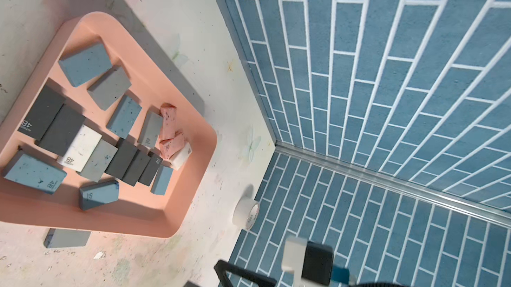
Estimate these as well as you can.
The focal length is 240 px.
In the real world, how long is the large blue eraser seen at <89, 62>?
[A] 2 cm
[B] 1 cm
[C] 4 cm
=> [C] 4 cm
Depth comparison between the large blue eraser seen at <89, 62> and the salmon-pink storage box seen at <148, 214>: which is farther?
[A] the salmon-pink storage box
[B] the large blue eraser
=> [A] the salmon-pink storage box
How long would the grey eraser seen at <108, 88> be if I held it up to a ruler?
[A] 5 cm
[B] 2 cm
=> [A] 5 cm
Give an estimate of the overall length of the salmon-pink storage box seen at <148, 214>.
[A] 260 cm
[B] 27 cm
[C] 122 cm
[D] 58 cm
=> [B] 27 cm
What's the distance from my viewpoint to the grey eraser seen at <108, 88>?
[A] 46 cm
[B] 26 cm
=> [B] 26 cm
